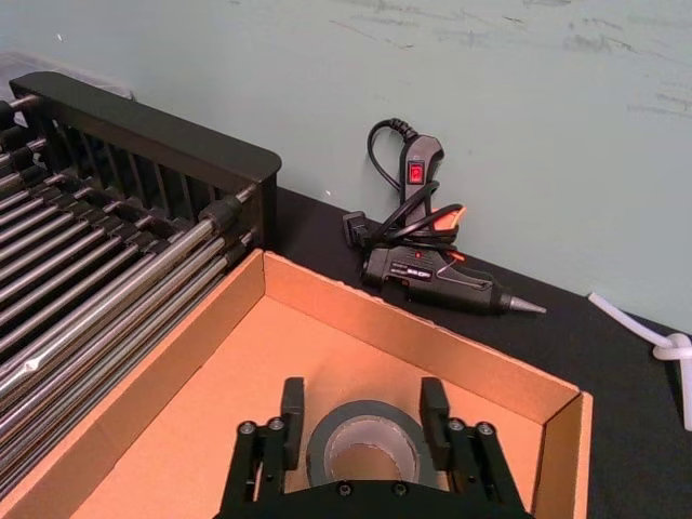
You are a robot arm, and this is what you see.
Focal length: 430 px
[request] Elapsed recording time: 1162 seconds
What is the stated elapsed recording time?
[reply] The stated elapsed recording time is 1162 seconds.
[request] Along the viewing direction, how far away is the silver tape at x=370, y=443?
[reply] 22.0 cm.
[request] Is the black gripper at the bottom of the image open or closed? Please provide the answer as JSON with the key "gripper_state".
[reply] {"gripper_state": "open"}
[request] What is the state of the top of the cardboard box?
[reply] The top of the cardboard box is open.
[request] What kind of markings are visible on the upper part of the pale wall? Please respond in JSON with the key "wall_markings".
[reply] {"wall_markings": "dark scuffs and scratches"}
